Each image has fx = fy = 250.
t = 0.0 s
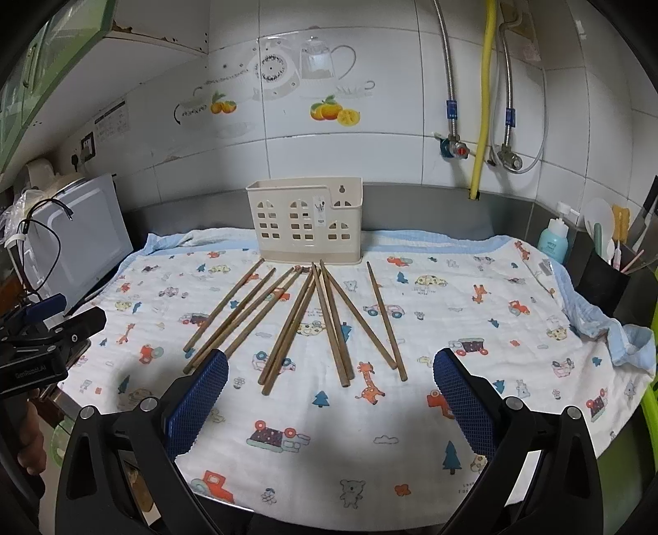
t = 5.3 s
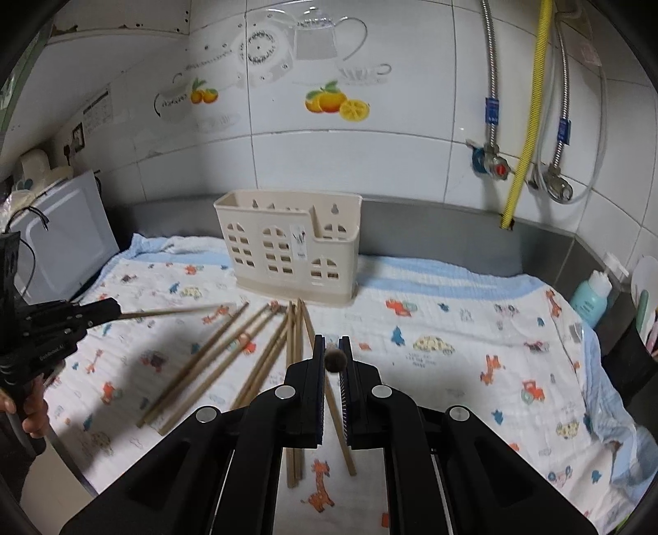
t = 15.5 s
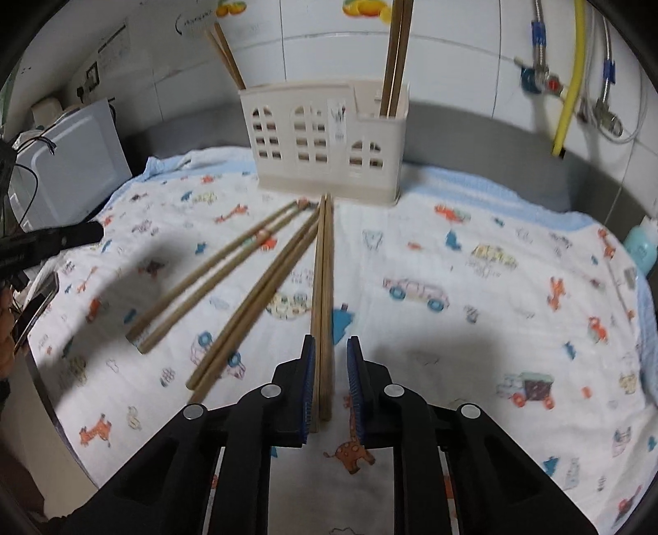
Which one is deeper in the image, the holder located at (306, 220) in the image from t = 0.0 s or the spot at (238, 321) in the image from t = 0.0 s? holder located at (306, 220) in the image from t = 0.0 s
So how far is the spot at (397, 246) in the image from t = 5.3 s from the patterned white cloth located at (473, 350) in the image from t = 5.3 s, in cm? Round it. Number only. 22
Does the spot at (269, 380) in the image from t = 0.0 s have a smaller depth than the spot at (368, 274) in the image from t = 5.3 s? Yes.
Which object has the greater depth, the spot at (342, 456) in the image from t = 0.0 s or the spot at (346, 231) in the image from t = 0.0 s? spot at (346, 231) in the image from t = 0.0 s
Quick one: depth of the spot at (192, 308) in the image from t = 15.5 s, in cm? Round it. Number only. 20
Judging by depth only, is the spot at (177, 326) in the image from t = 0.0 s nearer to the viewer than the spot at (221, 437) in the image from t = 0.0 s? No.
